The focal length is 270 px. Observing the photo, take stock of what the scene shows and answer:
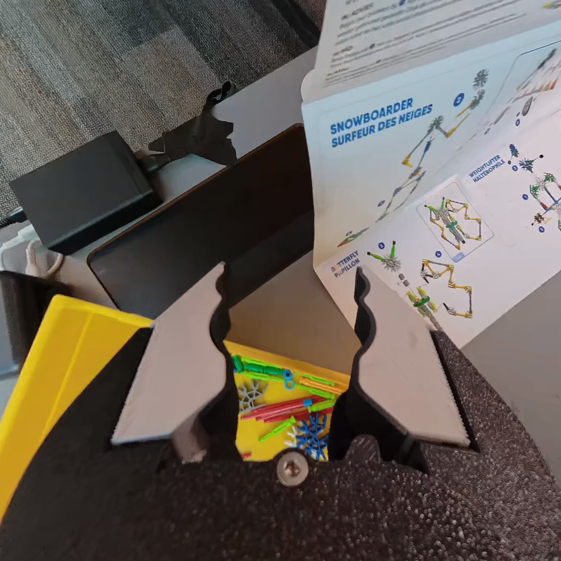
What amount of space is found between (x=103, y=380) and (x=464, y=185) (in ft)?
1.130

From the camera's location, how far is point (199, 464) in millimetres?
52

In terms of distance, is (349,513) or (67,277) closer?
(349,513)

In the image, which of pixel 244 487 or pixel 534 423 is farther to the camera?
pixel 534 423

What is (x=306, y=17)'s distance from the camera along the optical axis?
1166 millimetres

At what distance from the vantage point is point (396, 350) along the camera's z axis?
0.081 m

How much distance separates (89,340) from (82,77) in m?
1.344

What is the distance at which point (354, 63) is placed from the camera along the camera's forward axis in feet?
0.386

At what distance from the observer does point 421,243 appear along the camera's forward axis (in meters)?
0.273

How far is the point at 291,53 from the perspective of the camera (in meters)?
1.135

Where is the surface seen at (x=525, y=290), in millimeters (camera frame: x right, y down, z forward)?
(252, 11, 264)

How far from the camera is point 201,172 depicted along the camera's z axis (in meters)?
0.287

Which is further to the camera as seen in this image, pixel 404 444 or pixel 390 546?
pixel 404 444

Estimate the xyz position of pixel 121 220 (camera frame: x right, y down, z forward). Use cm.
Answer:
(-14.3, -5.3, 26.6)

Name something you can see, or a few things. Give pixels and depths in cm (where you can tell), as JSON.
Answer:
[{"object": "folded instruction sheet", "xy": [465, 145]}, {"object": "black adapter", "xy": [77, 188], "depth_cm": 25.4}, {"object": "blue snowflake connector", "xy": [311, 438], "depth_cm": 22.6}, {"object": "yellow bin", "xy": [70, 336], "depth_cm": 17.2}]

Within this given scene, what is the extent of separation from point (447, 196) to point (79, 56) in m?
1.443

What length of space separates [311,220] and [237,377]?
167 mm

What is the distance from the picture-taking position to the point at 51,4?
1159 millimetres
